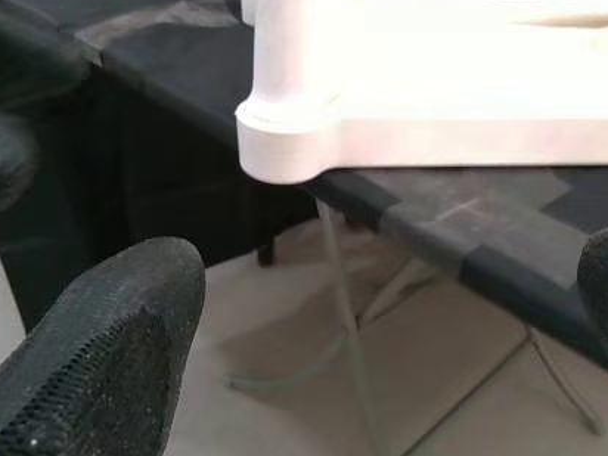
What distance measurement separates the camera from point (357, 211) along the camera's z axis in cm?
34.6

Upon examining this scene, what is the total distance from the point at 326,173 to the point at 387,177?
3.7cm

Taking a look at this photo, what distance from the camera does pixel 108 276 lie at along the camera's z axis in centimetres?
8.0

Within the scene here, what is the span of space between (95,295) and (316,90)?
289 mm

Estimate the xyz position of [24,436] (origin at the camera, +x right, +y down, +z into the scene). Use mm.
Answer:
(-27, 20, 61)

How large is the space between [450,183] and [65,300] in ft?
1.013

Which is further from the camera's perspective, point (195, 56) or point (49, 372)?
point (195, 56)

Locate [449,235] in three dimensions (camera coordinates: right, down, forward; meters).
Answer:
(0.077, 0.004, 0.312)

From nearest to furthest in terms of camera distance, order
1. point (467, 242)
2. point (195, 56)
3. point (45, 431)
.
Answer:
point (45, 431)
point (467, 242)
point (195, 56)

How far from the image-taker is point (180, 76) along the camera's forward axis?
489mm

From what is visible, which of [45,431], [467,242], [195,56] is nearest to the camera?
[45,431]

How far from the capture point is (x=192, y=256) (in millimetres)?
96

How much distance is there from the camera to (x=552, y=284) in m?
0.281

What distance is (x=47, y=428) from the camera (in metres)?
0.062

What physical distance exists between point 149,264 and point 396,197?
0.883ft

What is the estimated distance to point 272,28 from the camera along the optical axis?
321 millimetres

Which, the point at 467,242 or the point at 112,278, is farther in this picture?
the point at 467,242

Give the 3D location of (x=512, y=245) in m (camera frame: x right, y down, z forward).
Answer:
(0.109, 0.009, 0.306)

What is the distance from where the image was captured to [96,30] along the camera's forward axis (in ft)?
1.946

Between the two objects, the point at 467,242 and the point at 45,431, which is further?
the point at 467,242

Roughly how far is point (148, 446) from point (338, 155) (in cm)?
29.3

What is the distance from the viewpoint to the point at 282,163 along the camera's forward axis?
344mm

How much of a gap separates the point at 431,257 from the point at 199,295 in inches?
9.14
